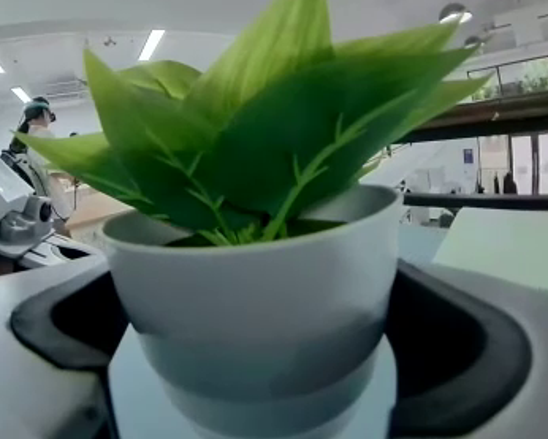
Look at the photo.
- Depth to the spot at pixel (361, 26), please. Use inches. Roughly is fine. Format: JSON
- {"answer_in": 122}
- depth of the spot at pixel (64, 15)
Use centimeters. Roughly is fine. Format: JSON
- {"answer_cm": 90}
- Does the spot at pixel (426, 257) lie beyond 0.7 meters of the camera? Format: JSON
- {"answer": false}
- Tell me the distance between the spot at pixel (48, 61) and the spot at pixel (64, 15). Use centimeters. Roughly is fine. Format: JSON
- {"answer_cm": 437}
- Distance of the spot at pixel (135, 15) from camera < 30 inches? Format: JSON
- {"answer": false}
